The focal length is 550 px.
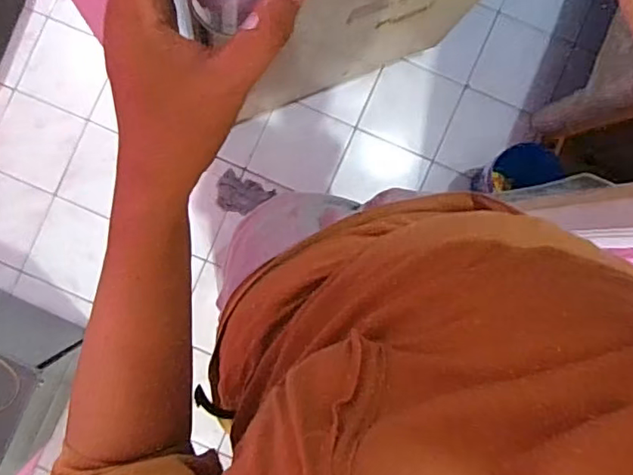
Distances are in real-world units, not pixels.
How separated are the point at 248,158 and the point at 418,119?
2.160 feet

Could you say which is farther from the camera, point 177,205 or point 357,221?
point 357,221

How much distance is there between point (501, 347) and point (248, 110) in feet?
6.14

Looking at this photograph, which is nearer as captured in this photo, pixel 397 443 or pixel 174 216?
pixel 397 443

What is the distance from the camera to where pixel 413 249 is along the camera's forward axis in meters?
0.40

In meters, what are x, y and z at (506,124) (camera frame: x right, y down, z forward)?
(0.691, -0.427, 2.196)

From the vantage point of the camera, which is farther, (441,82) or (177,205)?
(441,82)

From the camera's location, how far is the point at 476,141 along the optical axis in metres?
2.20

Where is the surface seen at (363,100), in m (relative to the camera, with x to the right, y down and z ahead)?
(0.167, -0.516, 2.102)

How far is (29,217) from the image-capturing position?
204.1 centimetres

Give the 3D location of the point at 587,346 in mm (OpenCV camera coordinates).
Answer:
(135, 55, 313)

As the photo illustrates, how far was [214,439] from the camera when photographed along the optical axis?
44.9 cm

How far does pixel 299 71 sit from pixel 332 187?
0.45m

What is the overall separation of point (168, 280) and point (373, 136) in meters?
1.89

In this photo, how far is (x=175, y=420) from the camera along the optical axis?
0.39 metres

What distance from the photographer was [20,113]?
195.9cm

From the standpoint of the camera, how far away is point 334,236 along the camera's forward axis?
0.52 m

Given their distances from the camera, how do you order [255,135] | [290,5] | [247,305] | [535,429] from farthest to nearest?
[255,135], [247,305], [535,429], [290,5]

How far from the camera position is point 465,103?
215.4cm

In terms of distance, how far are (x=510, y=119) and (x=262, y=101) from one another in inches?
36.28

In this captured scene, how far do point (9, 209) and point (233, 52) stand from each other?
210.3cm

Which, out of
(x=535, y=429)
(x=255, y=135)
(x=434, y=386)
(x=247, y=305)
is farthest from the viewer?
(x=255, y=135)

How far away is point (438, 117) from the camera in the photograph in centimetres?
216.2
